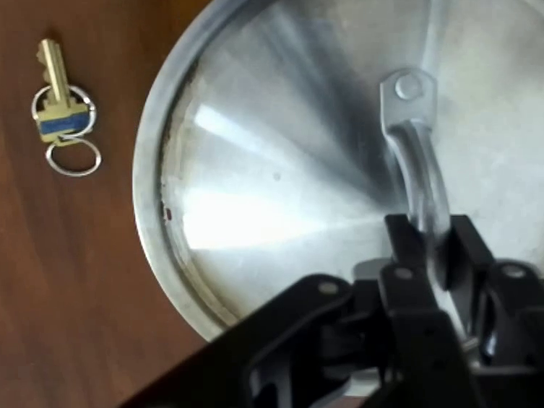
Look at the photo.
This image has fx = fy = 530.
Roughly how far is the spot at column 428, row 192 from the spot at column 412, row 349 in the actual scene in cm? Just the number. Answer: 7
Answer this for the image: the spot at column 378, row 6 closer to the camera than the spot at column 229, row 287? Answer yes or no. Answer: Yes
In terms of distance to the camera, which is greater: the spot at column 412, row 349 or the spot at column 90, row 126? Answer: spot at column 90, row 126
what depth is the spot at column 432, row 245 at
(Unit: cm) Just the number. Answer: 15
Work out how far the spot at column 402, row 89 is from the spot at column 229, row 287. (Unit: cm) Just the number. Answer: 9
